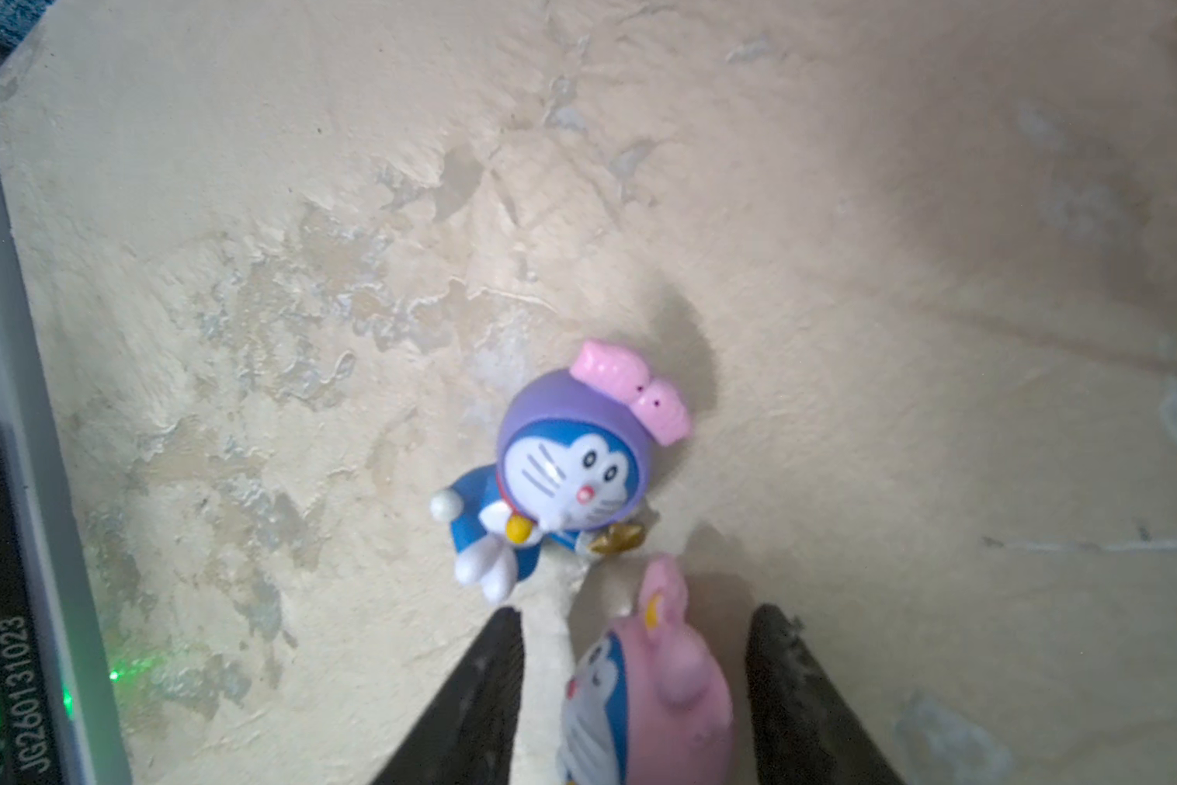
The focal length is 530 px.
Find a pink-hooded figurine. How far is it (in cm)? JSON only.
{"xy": [650, 699], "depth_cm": 7.8}
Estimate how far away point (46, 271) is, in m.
0.194
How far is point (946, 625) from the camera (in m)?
0.090
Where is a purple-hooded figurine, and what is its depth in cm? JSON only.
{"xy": [570, 467], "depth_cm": 8.7}
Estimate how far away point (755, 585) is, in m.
0.101
